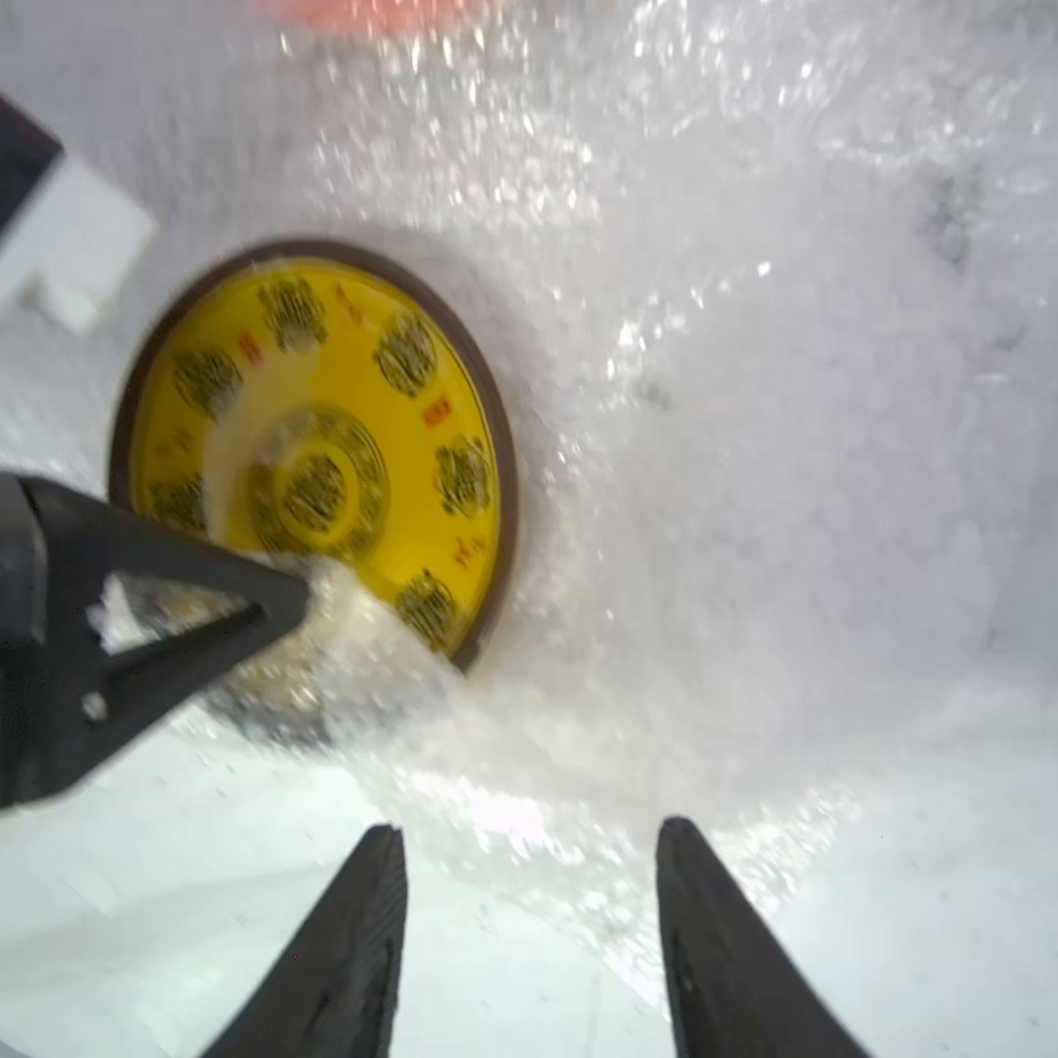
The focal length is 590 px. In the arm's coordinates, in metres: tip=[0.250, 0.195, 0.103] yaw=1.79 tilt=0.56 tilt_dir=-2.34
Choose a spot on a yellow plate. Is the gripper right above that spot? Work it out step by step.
Yellow plate: at (313, 428)
Spot straight below the gripper: (621, 701)
Error right in the image ≈ -0.107 m
Error up in the image ≈ 0.080 m
Image right, in the arm's axes = (cos(yaw), sin(yaw)) = (cos(1.79), sin(1.79)) = (-0.217, 0.976)
Image up, in the arm's axes = (-sin(yaw), cos(yaw)) = (-0.976, -0.217)
Move = error right × image right + error up × image up = -0.107 × (-0.217, 0.976) + 0.080 × (-0.976, -0.217) = (-0.055, -0.122) m
Target = tip + move = (0.250, 0.195) + (-0.055, -0.122) = (0.195, 0.073) m
Distance to move = √((-0.055)² + (-0.122)²) = 0.134 m
Lined up (within 0.02 m)? 0.134 ≥ 0.02, so no
